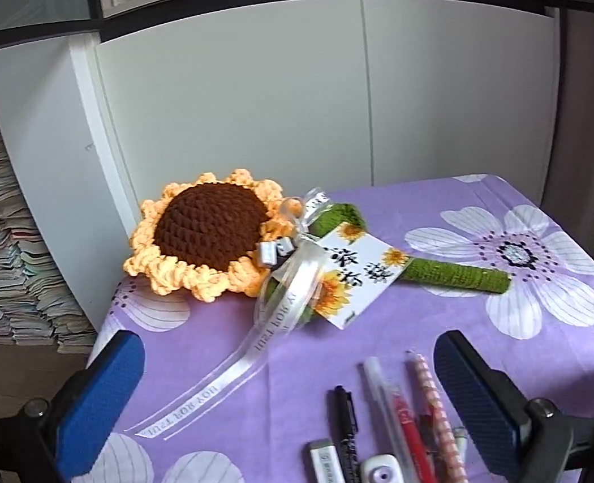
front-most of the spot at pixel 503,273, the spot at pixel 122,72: the spot at pixel 503,273
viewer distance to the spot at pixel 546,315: 274 mm
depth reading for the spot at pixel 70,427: 62 mm
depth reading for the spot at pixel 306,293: 293 mm
